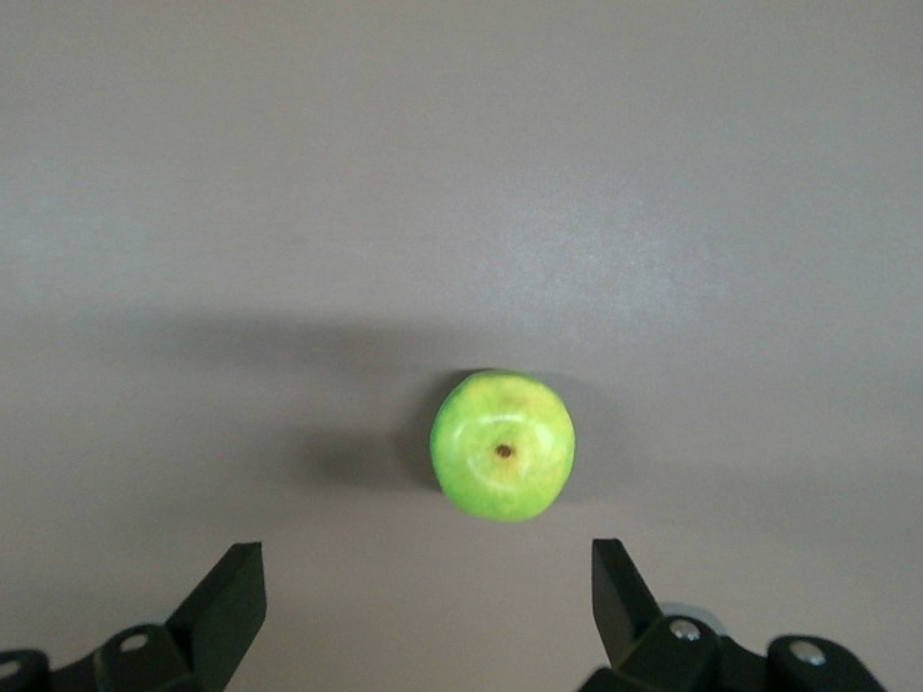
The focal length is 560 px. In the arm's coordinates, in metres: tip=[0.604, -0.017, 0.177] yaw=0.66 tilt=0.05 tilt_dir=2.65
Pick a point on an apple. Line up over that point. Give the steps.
Apple: pixel (501, 438)
Going straight down, the gripper lands at: (446, 450)
Offset right in the image ~ 0.028 m
Offset up in the image ~ 0.006 m
Image right, in the arm's axes = (cos(yaw), sin(yaw)) = (cos(0.66), sin(0.66)) = (0.790, 0.613)
Image up, in the arm's axes = (-sin(yaw), cos(yaw)) = (-0.613, 0.790)
Move = offset right * image right + offset up * image up = 0.028 * (0.790, 0.613) + 0.006 * (-0.613, 0.790) = (0.018, 0.022) m
Goal = tip + move = (0.604, -0.017) + (0.018, 0.022) = (0.622, 0.005) m
Length of the move = sqrt(0.018**2 + 0.022**2) = 0.028 m
Lined up before the move (within 0.02 m)? 0.028 >= 0.02, so no
